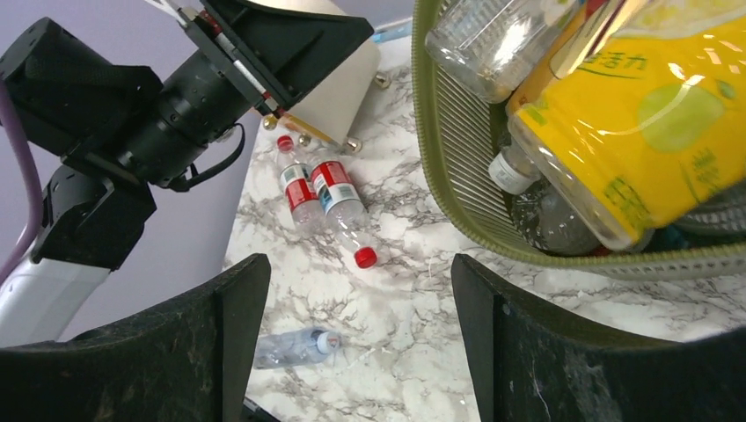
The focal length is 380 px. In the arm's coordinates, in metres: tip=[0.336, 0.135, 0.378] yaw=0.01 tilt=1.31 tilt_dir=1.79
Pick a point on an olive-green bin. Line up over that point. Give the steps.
Olive-green bin: pixel (459, 122)
Spot straight below the gripper: (569, 319)
Offset right in the picture ≈ 0.007 m (as if seen from straight overhead; perspective puts the point's pixel left of the landing spot)
Offset up in the picture ≈ 0.111 m
Picture right, in the arm's axes = (cos(yaw), sin(yaw)) = (cos(0.01), sin(0.01)) = (1.000, 0.010)
Picture up, in the arm's axes = (-sin(yaw), cos(yaw)) = (-0.010, 1.000)
Move = offset right · picture right + offset up · picture up = 0.007 · (1.000, 0.010) + 0.111 · (-0.010, 1.000) = (0.006, 0.111) m
New position = tip + move = (0.336, 0.135) + (0.006, 0.111) = (0.342, 0.246) m
Distance to move = √(0.006² + 0.111²) = 0.111 m
Lined up to begin with (within 0.02 m)? 0.111 ≥ 0.02, so no
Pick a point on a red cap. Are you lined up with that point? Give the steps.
Red cap: pixel (366, 258)
Spot straight below the gripper: (569, 319)
Offset right in the picture ≈ -0.253 m
Offset up in the picture ≈ 0.101 m
Picture right, in the arm's axes = (cos(yaw), sin(yaw)) = (cos(0.01), sin(0.01)) = (1.000, 0.010)
Picture up, in the arm's axes = (-sin(yaw), cos(yaw)) = (-0.010, 1.000)
Move = offset right · picture right + offset up · picture up = -0.253 · (1.000, 0.010) + 0.101 · (-0.010, 1.000) = (-0.254, 0.098) m
New position = tip + move = (0.336, 0.135) + (-0.254, 0.098) = (0.082, 0.233) m
Distance to move = √((-0.254)² + 0.098²) = 0.272 m
Lined up (within 0.02 m)? 0.272 ≥ 0.02, so no
